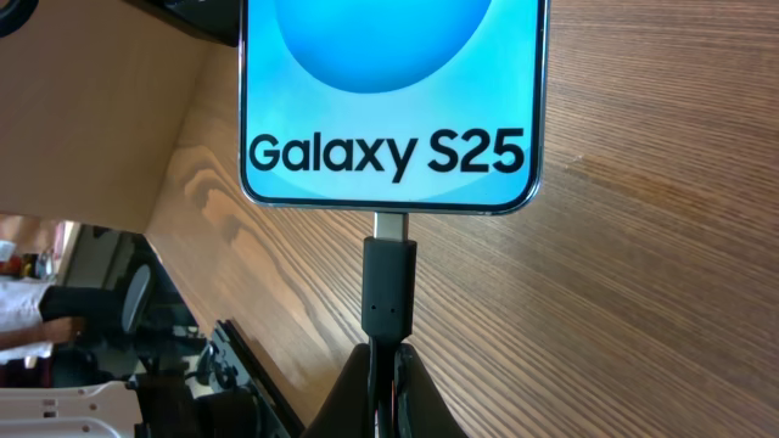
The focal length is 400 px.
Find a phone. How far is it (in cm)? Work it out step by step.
Position in the image: (393, 85)
Endpoints: (240, 107), (543, 107)
Size in pixels = 543 - 240 = 303 px
Physical size: about 6.7 cm
Depth = focal length * physical size / size in pixels = 400 * 6.7 / 303 = 8.8 cm
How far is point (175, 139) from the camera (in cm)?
77.4
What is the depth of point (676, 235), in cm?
24.4
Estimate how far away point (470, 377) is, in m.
0.32
